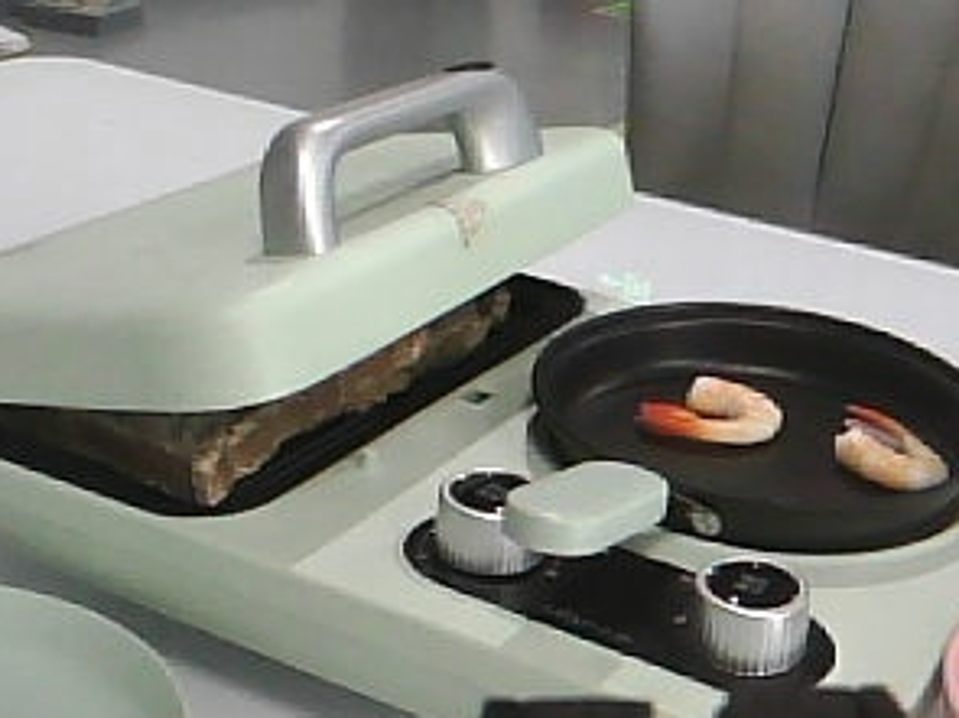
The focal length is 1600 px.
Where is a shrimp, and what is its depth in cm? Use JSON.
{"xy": [729, 414], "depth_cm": 58.3}
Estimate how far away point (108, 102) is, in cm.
108.3
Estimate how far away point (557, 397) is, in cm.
56.2
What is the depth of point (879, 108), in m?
1.826
